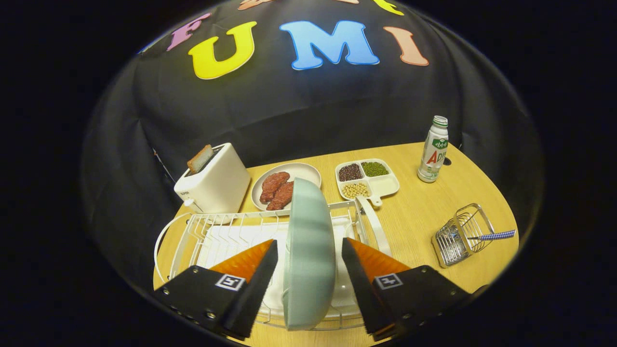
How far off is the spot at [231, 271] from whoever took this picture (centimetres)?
7.7 centimetres.

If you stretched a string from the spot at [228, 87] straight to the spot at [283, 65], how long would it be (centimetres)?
23.7 centimetres.

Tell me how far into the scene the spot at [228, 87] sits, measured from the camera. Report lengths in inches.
18.1 inches.

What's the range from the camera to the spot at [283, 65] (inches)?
17.2 inches.

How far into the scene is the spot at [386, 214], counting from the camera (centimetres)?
29.8 centimetres.

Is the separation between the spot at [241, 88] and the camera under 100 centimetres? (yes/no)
Yes.

